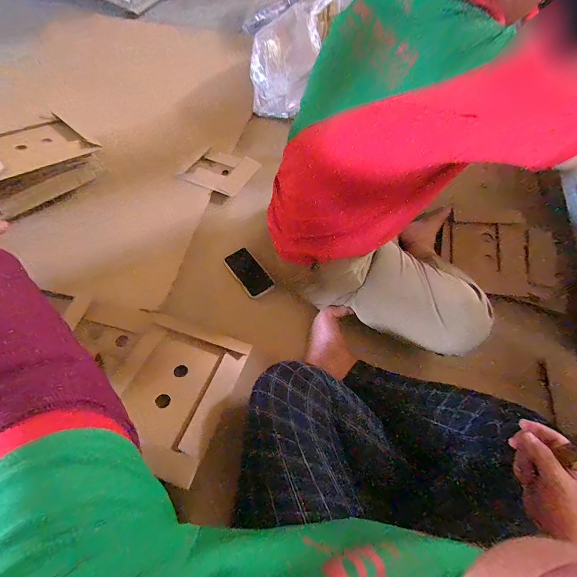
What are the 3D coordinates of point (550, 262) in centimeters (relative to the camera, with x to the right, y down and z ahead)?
(65.8, -6.5, 77.4)

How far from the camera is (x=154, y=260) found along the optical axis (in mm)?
908

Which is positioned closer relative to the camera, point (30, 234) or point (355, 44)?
point (355, 44)

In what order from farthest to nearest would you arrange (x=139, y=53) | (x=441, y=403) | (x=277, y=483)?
(x=139, y=53), (x=441, y=403), (x=277, y=483)

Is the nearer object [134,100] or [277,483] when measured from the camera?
[277,483]

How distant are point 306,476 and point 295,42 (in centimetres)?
138.4

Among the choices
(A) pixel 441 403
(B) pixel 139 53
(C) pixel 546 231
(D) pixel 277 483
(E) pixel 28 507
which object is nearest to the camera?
(E) pixel 28 507

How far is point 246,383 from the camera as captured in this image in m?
0.660

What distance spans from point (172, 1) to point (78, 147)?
1581 millimetres

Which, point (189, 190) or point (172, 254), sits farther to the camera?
point (189, 190)

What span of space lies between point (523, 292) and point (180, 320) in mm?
874

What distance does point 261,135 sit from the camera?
127.2cm

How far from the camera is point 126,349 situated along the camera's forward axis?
685 mm

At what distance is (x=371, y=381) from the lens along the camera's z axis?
24.29 inches

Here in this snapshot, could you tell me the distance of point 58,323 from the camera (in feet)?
1.055

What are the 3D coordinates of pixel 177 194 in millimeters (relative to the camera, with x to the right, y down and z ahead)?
(-377, -321, 1046)

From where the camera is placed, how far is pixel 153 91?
139.4cm

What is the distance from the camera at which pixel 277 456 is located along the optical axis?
49.7cm

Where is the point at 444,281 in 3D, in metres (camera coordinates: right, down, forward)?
(0.315, -0.014, 0.621)

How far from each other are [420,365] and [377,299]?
17.5 cm

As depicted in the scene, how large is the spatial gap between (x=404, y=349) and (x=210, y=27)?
1890mm

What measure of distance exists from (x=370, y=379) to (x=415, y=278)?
0.226 m

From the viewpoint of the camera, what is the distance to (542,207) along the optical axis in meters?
0.871
